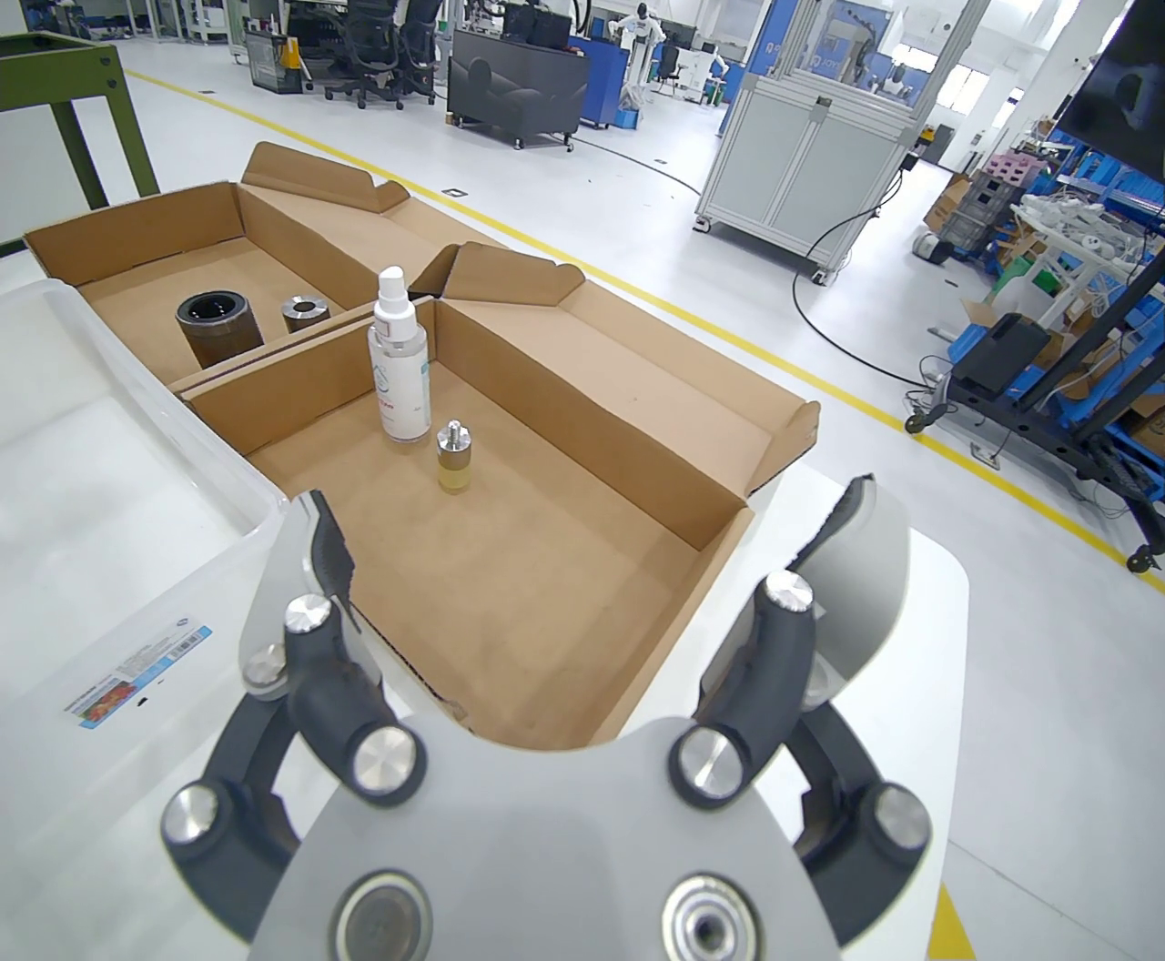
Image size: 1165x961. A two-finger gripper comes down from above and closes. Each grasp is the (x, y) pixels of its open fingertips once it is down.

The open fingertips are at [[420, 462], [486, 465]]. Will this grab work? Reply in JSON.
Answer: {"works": true}

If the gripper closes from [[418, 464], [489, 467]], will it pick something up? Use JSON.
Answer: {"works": true}

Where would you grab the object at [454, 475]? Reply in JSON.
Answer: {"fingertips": [[423, 460], [482, 460]]}

